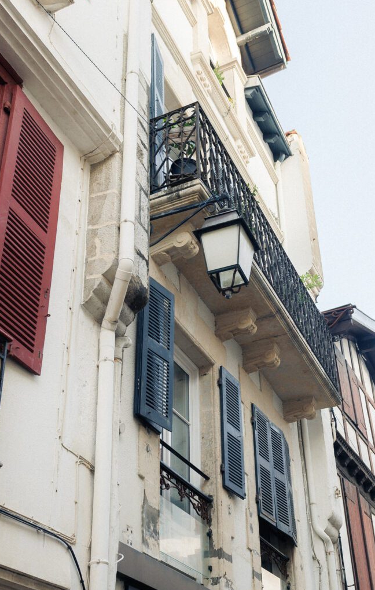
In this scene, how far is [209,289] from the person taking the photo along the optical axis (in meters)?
7.73

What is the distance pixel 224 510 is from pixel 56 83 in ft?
13.3

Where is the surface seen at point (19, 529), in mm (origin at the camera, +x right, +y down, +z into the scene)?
(-821, 1145, 3739)

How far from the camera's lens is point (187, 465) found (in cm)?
690

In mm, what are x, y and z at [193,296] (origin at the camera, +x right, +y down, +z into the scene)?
(61, 12, 7699)

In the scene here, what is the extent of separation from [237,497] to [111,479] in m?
3.06

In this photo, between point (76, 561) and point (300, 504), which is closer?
point (76, 561)

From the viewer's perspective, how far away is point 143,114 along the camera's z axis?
618 cm

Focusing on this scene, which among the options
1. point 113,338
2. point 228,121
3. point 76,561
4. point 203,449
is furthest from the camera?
point 228,121

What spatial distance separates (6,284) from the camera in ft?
13.9

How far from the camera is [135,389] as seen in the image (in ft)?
19.3

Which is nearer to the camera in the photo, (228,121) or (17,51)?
(17,51)

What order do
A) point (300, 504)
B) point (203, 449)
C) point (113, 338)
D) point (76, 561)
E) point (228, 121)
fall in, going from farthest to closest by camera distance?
point (228, 121) > point (300, 504) > point (203, 449) > point (113, 338) > point (76, 561)

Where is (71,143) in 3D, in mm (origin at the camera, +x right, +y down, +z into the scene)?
(-829, -1080, 5488)

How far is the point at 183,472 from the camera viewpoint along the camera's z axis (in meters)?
6.89

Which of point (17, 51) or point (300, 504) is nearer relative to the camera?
point (17, 51)

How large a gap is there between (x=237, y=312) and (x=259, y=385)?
1444mm

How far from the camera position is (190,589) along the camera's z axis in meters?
5.79

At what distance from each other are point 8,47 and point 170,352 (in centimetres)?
283

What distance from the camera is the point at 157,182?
23.3ft

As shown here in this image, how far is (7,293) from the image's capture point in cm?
423

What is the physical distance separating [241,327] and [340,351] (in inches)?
302

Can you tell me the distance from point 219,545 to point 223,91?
727cm
